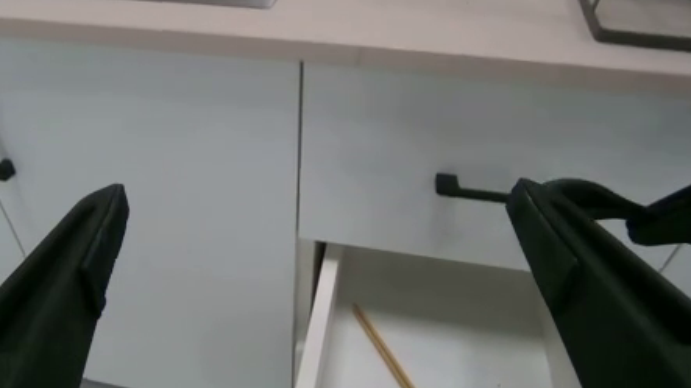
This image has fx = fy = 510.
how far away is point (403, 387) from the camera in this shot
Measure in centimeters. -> Approx. 63.1 centimeters
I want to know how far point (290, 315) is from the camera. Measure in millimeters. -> Approx. 651 millimeters
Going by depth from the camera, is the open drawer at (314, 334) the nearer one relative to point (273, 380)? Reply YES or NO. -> YES
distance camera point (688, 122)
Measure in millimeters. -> Approx. 455 millimeters
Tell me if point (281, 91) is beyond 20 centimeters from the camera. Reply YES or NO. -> YES
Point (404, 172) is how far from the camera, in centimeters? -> Approx. 51.0 centimeters
